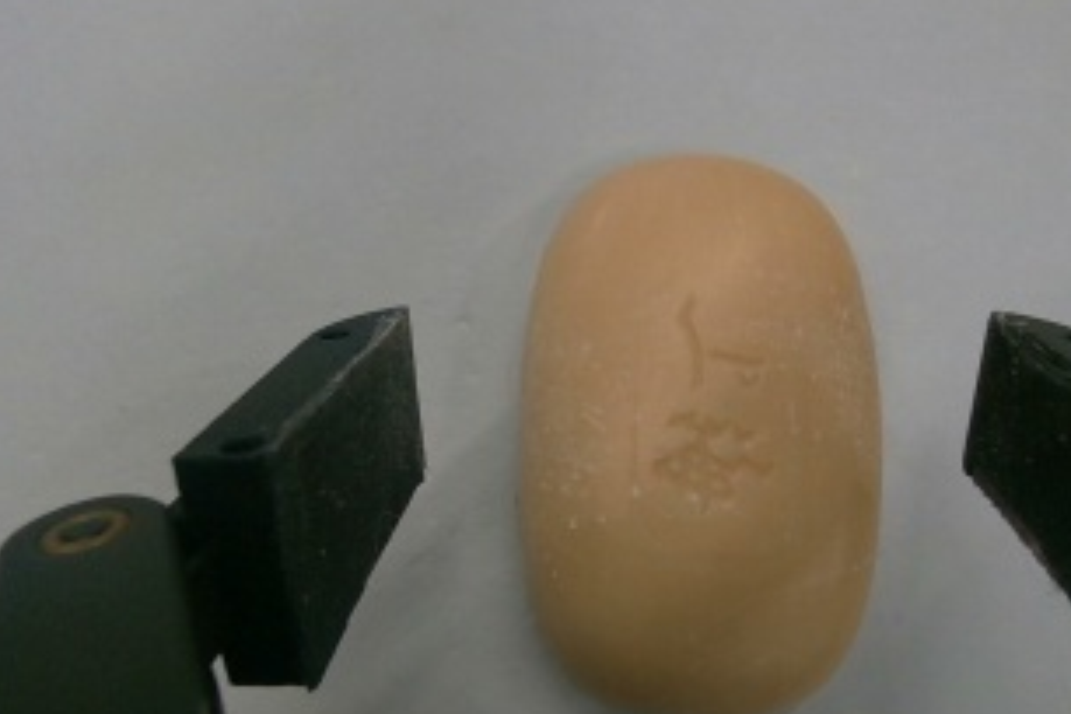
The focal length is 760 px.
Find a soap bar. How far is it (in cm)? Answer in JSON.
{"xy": [701, 418], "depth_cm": 11.4}
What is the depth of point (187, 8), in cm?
14.9
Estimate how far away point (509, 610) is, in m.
0.13
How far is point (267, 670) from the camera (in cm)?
7.4
